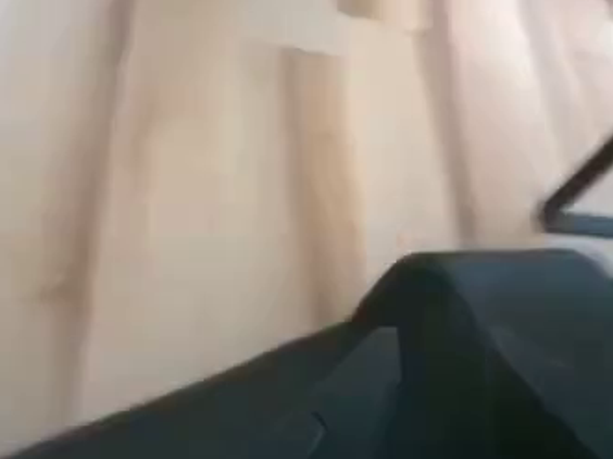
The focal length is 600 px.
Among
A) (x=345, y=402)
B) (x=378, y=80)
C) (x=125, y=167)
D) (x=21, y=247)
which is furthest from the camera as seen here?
(x=378, y=80)

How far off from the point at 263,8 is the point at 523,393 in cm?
24.4

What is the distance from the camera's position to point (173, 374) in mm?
192

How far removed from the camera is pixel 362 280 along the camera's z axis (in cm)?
22.3

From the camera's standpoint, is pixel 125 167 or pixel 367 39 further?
pixel 367 39

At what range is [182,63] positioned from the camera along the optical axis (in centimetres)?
25.7

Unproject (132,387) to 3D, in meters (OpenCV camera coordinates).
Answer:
(-0.051, 0.048, 0.188)

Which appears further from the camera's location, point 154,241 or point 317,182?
point 317,182

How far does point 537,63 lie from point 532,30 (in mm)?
28

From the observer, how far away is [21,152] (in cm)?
22.1

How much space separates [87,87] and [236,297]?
101 mm

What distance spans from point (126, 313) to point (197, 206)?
0.153 feet

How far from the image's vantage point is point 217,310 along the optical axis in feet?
0.675

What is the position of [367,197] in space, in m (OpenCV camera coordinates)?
(0.026, -0.013, 0.243)

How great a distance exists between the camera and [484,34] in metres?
0.317

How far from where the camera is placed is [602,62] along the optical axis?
0.332m

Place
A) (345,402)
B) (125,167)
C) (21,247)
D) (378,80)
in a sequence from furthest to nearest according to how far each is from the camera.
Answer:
(378,80)
(125,167)
(21,247)
(345,402)

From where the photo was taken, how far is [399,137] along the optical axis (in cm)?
26.4

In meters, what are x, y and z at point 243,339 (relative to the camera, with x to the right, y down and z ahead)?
(-0.020, 0.037, 0.202)

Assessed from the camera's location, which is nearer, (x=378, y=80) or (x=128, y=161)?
(x=128, y=161)

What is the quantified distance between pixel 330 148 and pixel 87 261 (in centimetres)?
10.3

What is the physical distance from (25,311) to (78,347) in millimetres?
19

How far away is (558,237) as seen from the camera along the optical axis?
0.256 m
